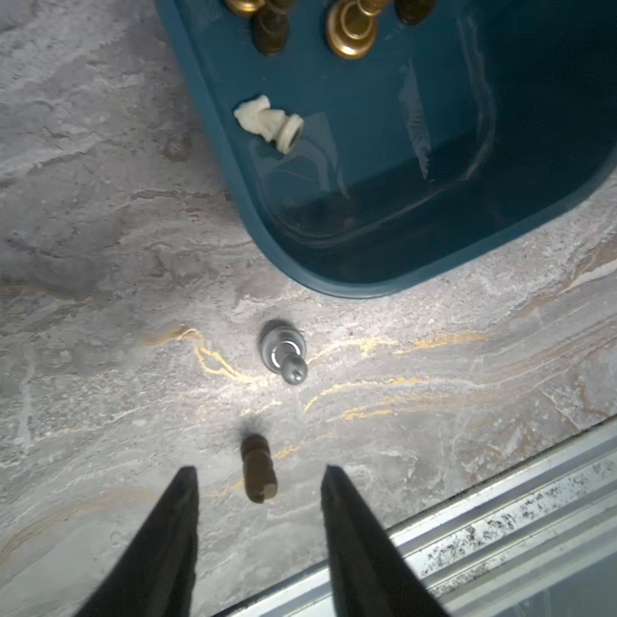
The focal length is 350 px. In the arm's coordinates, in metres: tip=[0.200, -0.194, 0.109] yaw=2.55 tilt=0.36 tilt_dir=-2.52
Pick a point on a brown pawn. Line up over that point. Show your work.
Brown pawn: pixel (272, 29)
Going straight down, the gripper lands at: (240, 363)
Error right in the picture ≈ 0.016 m
Error up in the picture ≈ 0.153 m
Picture right, in the arm's axes = (cos(yaw), sin(yaw)) = (cos(2.55), sin(2.55)) = (-0.830, 0.558)
Picture up, in the arm's axes = (-sin(yaw), cos(yaw)) = (-0.558, -0.830)
Move = error right × picture right + error up × picture up = 0.016 × (-0.830, 0.558) + 0.153 × (-0.558, -0.830) = (-0.099, -0.118) m
Goal = tip + move = (0.200, -0.194) + (-0.099, -0.118) = (0.101, -0.312) m
Distance to move = √((-0.099)² + (-0.118)²) = 0.154 m
Lined up before moving (within 0.02 m)? 0.154 ≥ 0.02, so no
